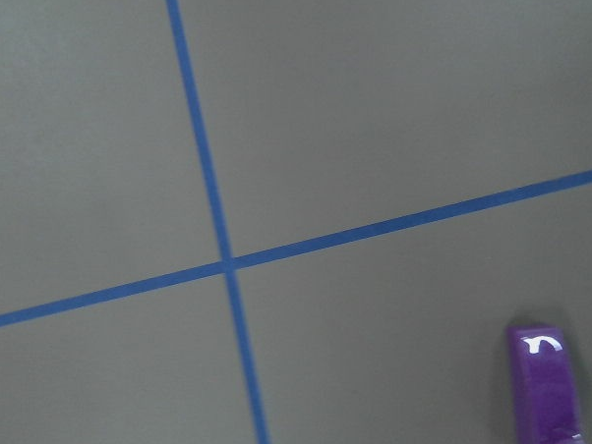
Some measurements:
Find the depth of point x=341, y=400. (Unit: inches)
14.3
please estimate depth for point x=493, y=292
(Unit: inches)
14.2
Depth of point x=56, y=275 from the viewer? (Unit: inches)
15.3
